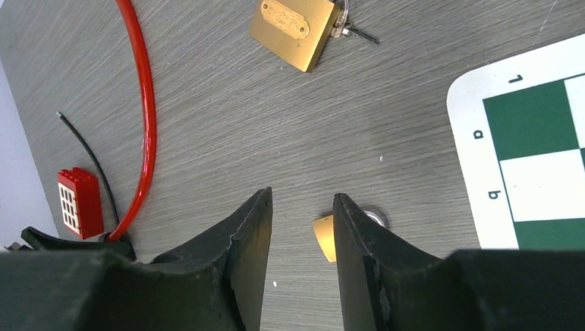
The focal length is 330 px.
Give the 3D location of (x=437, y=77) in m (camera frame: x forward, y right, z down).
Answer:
(0.197, 0.090, -0.055)

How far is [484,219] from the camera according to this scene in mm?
197

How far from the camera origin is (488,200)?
0.19m

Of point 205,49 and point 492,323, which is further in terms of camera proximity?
point 205,49

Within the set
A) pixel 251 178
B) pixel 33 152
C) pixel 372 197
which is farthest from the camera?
pixel 33 152

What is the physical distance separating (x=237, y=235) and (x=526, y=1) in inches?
7.37

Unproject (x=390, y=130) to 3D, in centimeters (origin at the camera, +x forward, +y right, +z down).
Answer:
(22.3, 6.7, -2.4)

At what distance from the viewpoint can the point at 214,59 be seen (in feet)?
1.02

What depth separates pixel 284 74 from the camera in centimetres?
26.6

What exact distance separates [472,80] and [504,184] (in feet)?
0.21

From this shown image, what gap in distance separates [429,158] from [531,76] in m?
0.07

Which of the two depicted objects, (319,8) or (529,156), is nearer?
(529,156)

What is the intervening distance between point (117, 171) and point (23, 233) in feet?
0.41

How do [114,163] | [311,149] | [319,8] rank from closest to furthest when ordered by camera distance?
[319,8], [311,149], [114,163]

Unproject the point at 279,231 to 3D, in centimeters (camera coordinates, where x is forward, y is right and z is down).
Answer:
(30.7, -1.2, 6.1)

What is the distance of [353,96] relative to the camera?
23.4 cm

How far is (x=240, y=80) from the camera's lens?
29.6cm

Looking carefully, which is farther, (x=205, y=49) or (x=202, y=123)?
(x=202, y=123)

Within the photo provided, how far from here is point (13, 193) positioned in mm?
709

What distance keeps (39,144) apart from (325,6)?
669mm

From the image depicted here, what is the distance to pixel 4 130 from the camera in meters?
0.72

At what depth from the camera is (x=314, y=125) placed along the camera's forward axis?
25.9 centimetres

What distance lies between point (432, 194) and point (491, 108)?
65mm
